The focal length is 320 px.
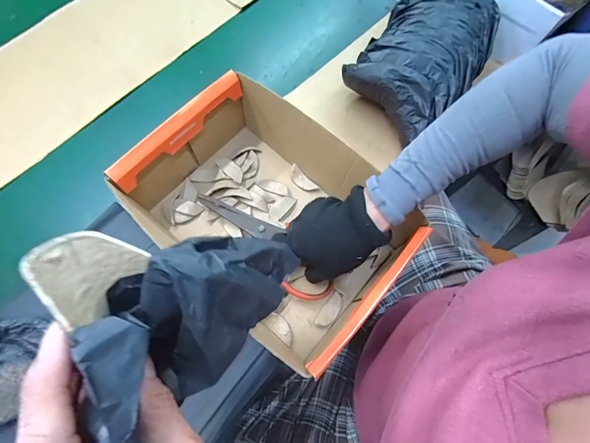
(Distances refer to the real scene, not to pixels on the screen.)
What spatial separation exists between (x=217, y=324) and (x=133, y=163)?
0.26 metres

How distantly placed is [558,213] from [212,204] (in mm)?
906

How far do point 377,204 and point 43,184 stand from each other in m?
0.50

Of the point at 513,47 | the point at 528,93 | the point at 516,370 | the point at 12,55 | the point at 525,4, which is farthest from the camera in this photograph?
the point at 12,55

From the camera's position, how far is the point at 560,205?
2.776 feet

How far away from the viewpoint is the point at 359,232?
12.49 inches

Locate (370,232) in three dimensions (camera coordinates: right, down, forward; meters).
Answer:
(0.073, 0.011, 0.311)

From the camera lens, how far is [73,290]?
0.478 ft

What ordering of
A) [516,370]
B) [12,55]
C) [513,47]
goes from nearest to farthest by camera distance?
[516,370] < [513,47] < [12,55]

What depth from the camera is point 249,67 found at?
57.7cm

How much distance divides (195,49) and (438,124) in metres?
0.47

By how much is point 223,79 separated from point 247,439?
1.922ft

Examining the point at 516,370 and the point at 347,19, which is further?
the point at 347,19

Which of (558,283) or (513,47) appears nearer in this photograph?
(558,283)

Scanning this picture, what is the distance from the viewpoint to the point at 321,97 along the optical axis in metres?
0.51

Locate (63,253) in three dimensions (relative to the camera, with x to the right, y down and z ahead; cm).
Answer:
(-10.4, 1.4, 14.5)

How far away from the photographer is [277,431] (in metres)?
0.53

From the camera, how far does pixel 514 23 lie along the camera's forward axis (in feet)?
1.60

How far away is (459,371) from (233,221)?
30.2cm

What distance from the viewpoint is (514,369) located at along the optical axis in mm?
193

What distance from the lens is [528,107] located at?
26.2cm

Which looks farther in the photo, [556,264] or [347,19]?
[347,19]

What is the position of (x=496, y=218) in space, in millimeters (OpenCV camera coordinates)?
(827, -14, 1328)
